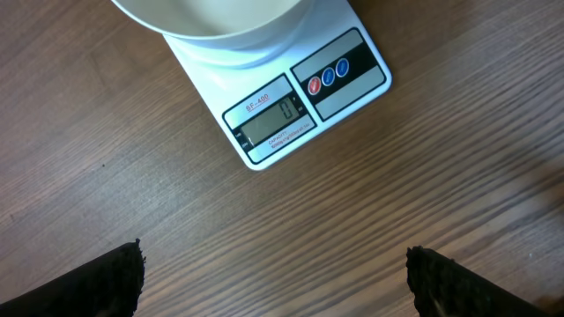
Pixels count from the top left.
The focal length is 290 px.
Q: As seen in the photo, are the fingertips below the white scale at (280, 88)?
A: yes
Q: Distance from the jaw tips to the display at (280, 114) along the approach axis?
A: 0.176 metres
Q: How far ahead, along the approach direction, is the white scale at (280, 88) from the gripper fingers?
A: 0.183 metres
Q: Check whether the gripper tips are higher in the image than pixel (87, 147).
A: no
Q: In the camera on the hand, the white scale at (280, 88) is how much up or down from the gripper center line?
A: 0.017 metres up
